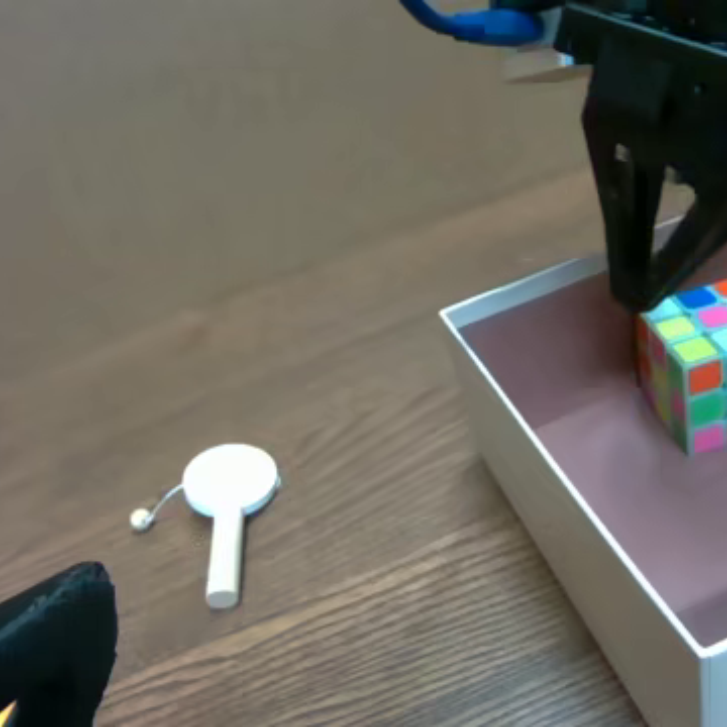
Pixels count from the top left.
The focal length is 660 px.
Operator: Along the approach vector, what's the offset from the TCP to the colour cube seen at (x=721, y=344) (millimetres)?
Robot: 188 mm forward.
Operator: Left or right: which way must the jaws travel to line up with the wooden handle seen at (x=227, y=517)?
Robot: Left, as far as I can tell.
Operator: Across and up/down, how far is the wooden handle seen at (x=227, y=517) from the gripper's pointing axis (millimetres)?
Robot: You'd move 107 mm left and 144 mm down.
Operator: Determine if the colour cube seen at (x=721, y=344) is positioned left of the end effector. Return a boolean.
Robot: False
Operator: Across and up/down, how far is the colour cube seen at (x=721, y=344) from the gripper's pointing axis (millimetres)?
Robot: You'd move 123 mm right and 44 mm down.
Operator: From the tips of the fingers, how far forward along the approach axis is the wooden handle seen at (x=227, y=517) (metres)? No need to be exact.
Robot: Roughly 0.19 m ahead of the tips.
